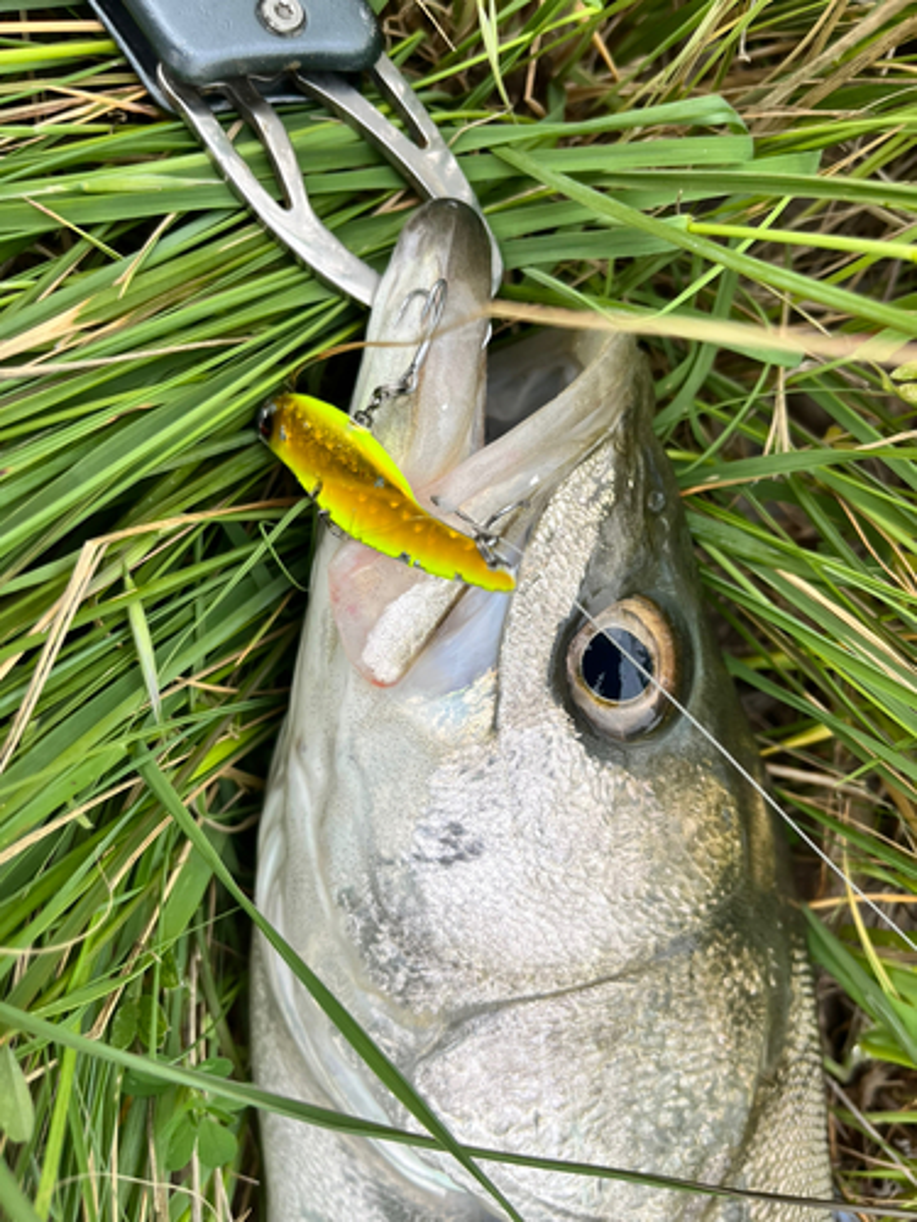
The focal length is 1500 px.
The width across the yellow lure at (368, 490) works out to 0.016 metres.
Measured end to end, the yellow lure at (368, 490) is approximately 0.055 metres.
